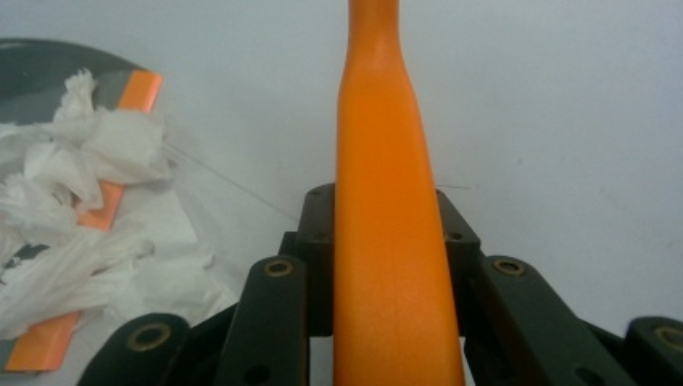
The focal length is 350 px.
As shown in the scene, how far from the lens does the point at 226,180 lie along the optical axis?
0.580ft

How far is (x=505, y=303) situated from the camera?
0.203 feet

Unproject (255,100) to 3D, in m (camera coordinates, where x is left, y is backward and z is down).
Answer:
(0.050, -0.206, -0.054)

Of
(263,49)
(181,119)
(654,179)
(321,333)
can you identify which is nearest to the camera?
(321,333)

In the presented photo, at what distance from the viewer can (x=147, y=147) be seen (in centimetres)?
17.9

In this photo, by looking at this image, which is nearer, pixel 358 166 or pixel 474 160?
pixel 358 166

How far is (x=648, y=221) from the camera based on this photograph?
5.93 inches

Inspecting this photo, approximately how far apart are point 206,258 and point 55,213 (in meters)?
0.072

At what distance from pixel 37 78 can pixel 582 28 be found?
352 millimetres

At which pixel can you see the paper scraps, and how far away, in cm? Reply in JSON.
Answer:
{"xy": [71, 200], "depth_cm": 16.6}

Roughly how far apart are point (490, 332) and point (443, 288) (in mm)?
12

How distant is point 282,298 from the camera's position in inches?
2.52

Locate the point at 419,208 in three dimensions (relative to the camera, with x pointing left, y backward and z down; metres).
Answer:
(-0.018, -0.079, 0.004)

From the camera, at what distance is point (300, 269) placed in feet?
0.240

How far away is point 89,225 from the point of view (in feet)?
0.543

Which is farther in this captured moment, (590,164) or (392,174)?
(590,164)

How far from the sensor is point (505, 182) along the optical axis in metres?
0.166

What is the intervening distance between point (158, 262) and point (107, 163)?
0.197 ft
